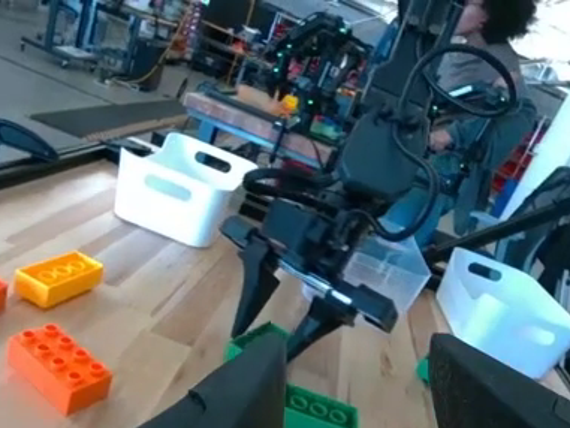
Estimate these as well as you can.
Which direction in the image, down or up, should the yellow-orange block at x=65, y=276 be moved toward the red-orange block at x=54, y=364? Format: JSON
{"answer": "down"}
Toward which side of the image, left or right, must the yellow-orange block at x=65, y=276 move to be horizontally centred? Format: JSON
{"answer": "right"}
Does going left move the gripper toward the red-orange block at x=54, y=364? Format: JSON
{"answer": true}
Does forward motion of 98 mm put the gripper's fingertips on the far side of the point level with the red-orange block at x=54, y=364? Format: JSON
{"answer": false}
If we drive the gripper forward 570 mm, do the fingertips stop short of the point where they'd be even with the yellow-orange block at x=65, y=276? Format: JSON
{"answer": false}
